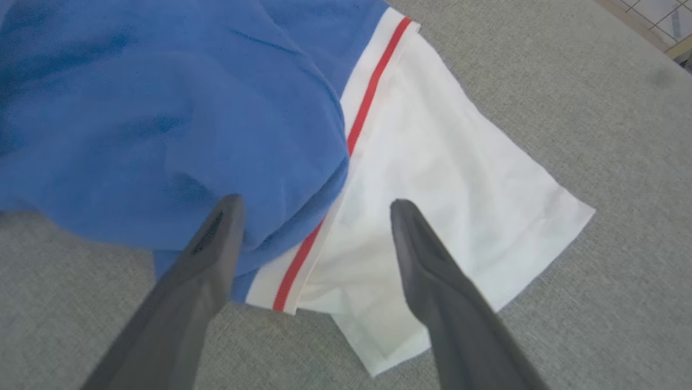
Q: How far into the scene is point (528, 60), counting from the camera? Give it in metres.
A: 0.217 metres from the camera.
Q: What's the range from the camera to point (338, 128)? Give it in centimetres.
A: Its depth is about 14.1 centimetres.
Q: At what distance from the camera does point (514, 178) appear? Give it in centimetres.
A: Close to 18.8 centimetres.
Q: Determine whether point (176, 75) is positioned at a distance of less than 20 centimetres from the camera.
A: yes
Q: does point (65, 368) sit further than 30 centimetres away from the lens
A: no
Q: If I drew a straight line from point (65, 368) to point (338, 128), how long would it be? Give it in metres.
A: Around 0.146 metres, point to point.
